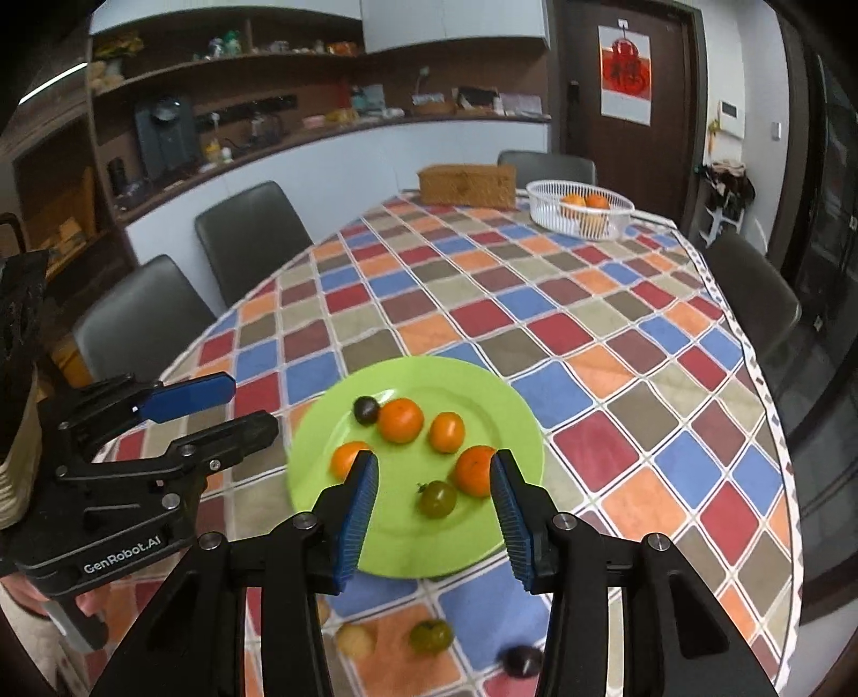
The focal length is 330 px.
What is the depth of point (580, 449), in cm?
27.6
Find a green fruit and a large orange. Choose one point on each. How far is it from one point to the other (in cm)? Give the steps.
Green fruit: at (436, 502), depth ≈ 23.0 cm
Large orange: at (400, 417), depth ≈ 27.7 cm
Difference across the image ≈ 6.4 cm
Depth difference = 27.7 − 23.0 = 4.7 cm
Straight-line distance = √(difference across the image² + depth difference²) = √(6.4² + 4.7²) = 7.9 cm
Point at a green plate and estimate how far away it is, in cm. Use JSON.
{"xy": [406, 545], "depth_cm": 21.6}
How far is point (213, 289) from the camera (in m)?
0.89
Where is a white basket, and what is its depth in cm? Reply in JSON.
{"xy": [579, 221], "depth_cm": 61.2}
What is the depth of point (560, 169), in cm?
94.1
